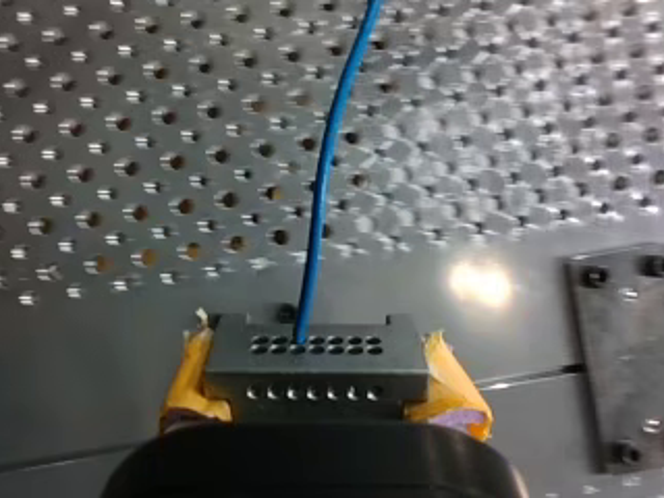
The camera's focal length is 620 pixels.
**Question:** how far away is the point at (x=656, y=264) from the camera in this shot
[centimeters] Just the number.
**Answer:** 28.7

**Question:** Can you tell how far the point at (x=621, y=391) is from the camera in centimeters? Just the number.
**Answer:** 28.7

**Question:** Need depth of the point at (x=428, y=200) from the camera. [centimeters] Just the number.
**Answer:** 28.6

**Question:** How far away does the point at (x=492, y=380) sit from the point where this was shot in centimeters? Just the number.
**Answer:** 28.5

**Question:** Depth estimate for the point at (x=443, y=256), please. [centimeters] Just the number.
**Answer:** 28.5

**Question:** Quick one: depth of the point at (x=243, y=144) in centimeters? Just the number.
**Answer:** 27.7

**Question:** distance camera the point at (x=540, y=395)
[centimeters] Just the number.
**Answer:** 28.7

